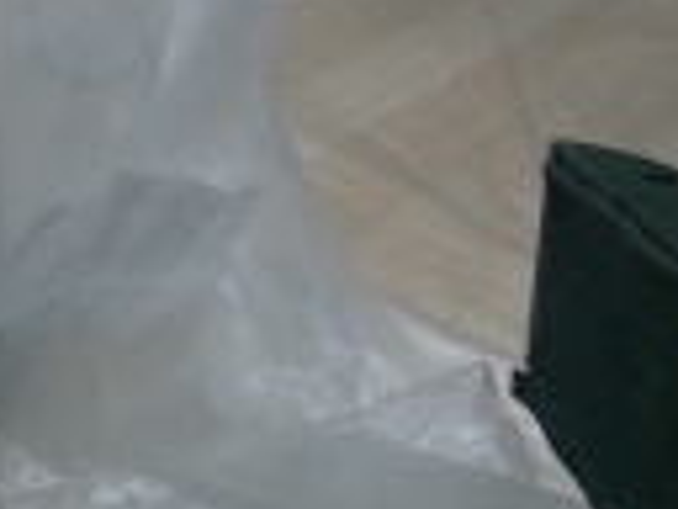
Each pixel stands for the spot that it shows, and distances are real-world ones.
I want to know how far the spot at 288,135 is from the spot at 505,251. The distance is about 5.0 cm.
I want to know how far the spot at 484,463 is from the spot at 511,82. The distance is about 10.5 cm.
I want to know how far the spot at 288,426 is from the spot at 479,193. The distance is about 7.6 cm.
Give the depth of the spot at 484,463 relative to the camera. I'd estimate 20.7 cm.
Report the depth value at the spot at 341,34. Somewhere near 27.0 cm.
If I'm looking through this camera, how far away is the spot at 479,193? Depth: 25.0 cm.
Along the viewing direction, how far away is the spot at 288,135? That's 24.1 cm.
